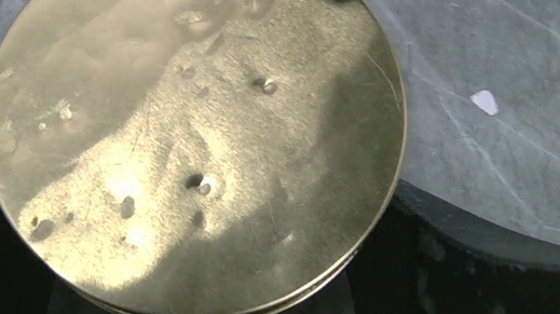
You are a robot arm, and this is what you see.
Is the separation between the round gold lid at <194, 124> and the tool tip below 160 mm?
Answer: yes
